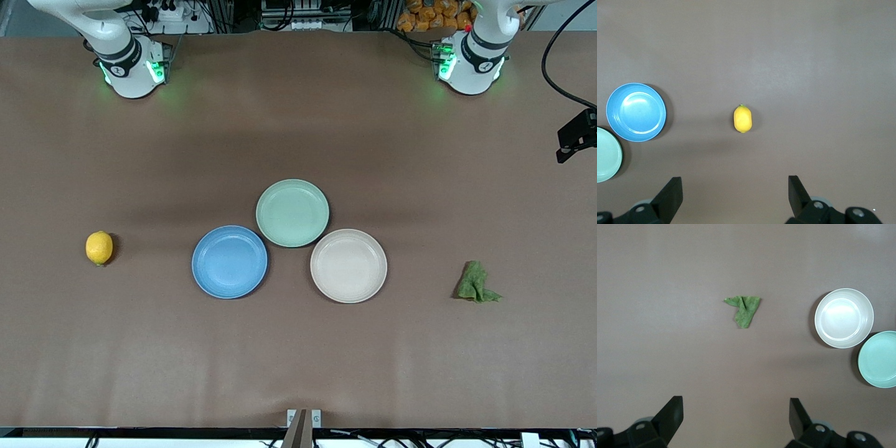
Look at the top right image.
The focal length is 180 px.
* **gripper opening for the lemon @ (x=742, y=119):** 59 mm
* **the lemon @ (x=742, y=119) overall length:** 91 mm
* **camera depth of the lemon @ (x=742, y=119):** 556 mm
